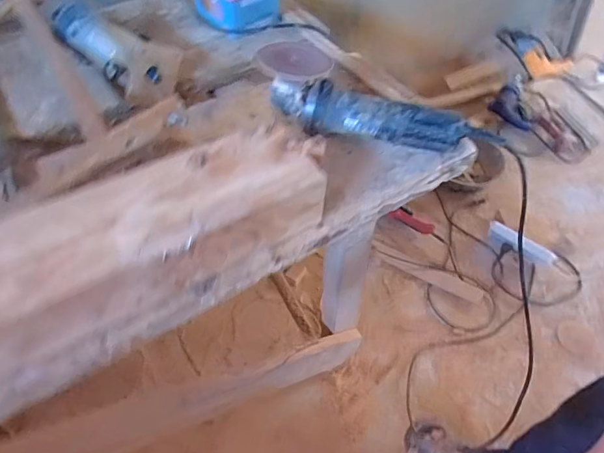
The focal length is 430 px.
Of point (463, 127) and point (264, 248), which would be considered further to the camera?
point (463, 127)

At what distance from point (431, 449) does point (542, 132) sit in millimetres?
1580

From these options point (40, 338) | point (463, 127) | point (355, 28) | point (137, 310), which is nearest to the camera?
point (40, 338)

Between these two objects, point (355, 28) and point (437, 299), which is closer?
point (437, 299)

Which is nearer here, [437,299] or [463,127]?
[463,127]

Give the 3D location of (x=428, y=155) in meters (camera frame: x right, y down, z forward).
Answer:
(0.179, -0.100, 0.606)

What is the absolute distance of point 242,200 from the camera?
44.3 centimetres

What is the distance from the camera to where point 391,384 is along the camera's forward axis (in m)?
1.103

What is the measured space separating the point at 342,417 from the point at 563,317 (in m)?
0.701

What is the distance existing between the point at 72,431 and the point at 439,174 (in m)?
0.571

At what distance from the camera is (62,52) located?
0.687 meters

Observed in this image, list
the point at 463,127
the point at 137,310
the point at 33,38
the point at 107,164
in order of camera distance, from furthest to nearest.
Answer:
the point at 33,38 > the point at 463,127 > the point at 107,164 > the point at 137,310

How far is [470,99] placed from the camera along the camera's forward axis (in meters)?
1.698

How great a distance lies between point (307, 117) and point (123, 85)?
0.900ft

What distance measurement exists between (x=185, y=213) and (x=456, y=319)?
3.286 feet

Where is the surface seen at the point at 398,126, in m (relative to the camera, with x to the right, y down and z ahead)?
(0.129, -0.135, 0.578)

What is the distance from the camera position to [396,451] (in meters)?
1.003

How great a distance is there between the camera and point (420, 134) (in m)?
0.582

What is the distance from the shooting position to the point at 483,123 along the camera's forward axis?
1635 millimetres

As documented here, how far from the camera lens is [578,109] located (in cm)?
169.8

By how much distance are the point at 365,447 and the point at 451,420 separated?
0.232m

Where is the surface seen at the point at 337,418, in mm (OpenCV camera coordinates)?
(86, 463, 1038)

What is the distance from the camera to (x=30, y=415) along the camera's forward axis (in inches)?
17.73
